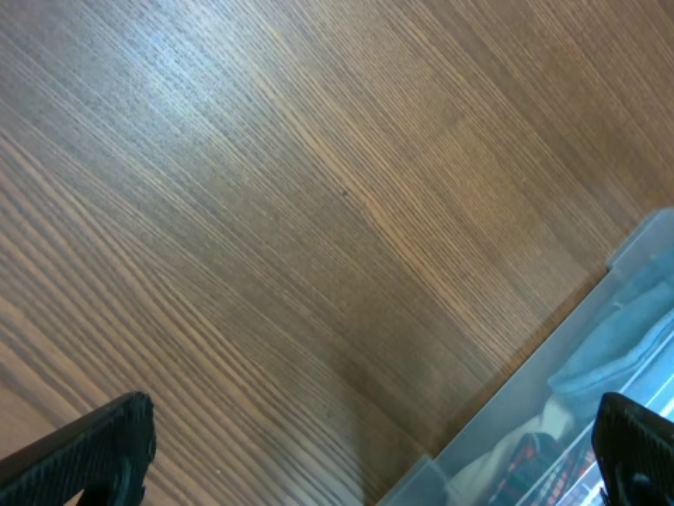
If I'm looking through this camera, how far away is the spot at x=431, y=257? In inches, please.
Around 12.7 in
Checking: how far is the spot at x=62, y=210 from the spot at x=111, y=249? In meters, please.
Around 0.035 m
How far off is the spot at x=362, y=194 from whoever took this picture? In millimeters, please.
Around 310 mm
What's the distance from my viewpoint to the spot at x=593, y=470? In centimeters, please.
Around 20.7 cm
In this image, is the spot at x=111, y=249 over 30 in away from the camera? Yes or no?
No
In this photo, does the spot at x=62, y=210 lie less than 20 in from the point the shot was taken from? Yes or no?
Yes
